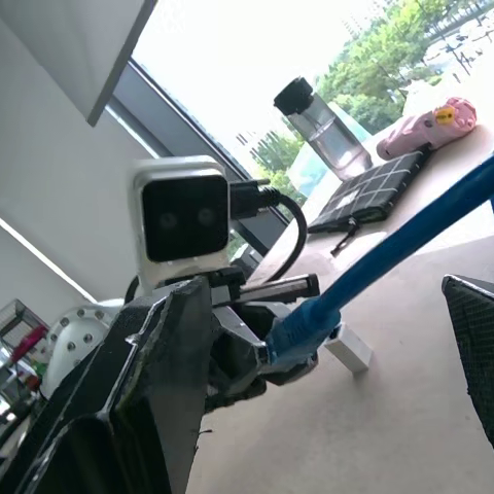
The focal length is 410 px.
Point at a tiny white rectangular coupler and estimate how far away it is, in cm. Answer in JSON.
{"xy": [346, 348], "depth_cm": 30.4}
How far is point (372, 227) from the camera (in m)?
0.526
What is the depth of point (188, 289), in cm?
8.9
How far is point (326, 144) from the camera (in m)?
0.695
